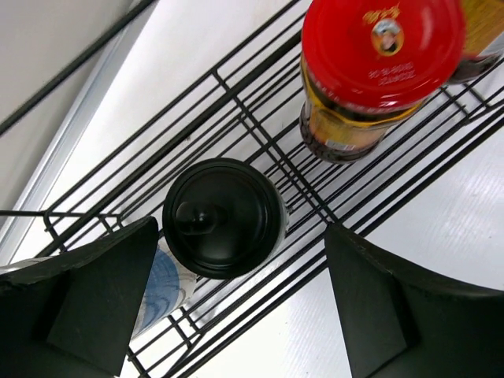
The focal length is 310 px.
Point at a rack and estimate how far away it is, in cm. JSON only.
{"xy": [183, 134], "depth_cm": 16.8}
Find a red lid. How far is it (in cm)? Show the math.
Position in the image: (379, 55)
Endpoints: (304, 56), (461, 56)
Size in the image = 461 - 304 = 157 px
Actual size ~ 6.3 cm
Distance from the camera = focal length * actual size / size in the image = 310 * 6.3 / 157 = 12.4 cm
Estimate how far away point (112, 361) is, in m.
0.104
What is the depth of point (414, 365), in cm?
7.3
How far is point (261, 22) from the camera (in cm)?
42.5
